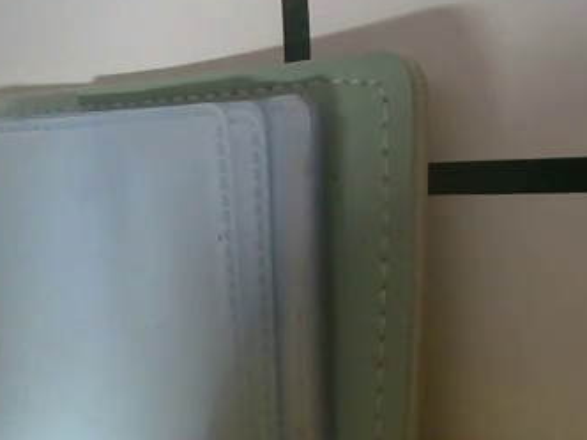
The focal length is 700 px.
1. Range to the point at (71, 140), in cm? Return JSON.
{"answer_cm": 10}
2. What's the camera depth reading for the point at (460, 409), in cm? Return JSON.
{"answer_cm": 9}
3. depth from camera for the point at (167, 36)
[cm] Return JSON.
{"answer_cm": 10}
4. Q: distance between the point at (221, 195) and the point at (301, 216), in cm? Return JSON.
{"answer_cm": 1}
5. Depth of the point at (221, 195) from the viewer, in cm? Return JSON.
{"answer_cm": 9}
6. how far away is the point at (243, 379) from the camera in this shot
[cm] Return JSON.
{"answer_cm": 9}
7. Report the depth value at the point at (285, 299). [cm] Return JSON.
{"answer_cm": 9}
8. Range to the point at (301, 216), in cm? Return JSON.
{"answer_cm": 8}
